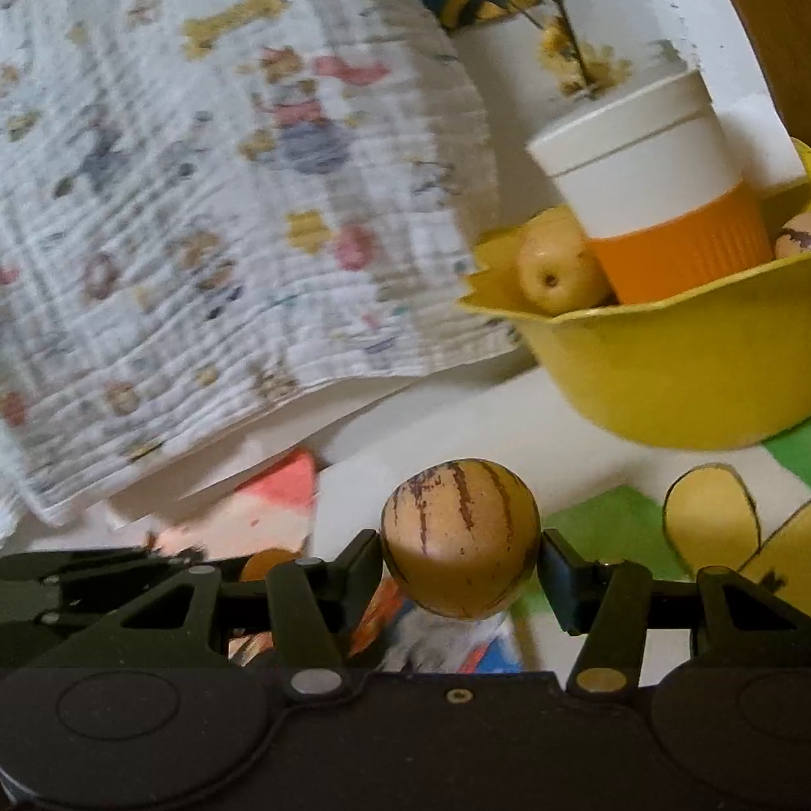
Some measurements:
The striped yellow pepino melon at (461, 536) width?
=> ~4.5 centimetres.
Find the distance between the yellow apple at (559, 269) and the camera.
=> ~22.4 centimetres.
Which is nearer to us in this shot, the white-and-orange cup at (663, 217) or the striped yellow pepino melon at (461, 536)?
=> The striped yellow pepino melon.
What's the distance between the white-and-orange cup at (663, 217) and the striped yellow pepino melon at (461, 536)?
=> ~13.5 centimetres.
